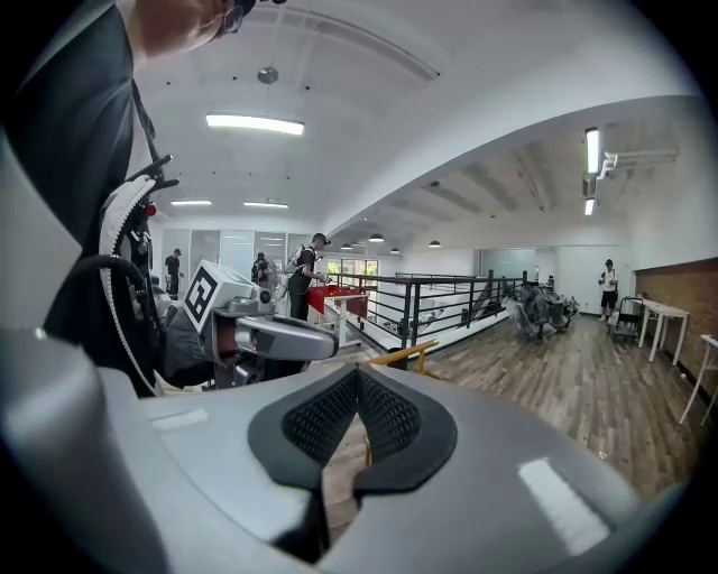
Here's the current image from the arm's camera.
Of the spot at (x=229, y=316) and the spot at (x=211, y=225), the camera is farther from the spot at (x=211, y=225).
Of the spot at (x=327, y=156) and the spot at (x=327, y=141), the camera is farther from the spot at (x=327, y=156).
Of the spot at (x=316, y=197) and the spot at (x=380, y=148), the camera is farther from the spot at (x=316, y=197).
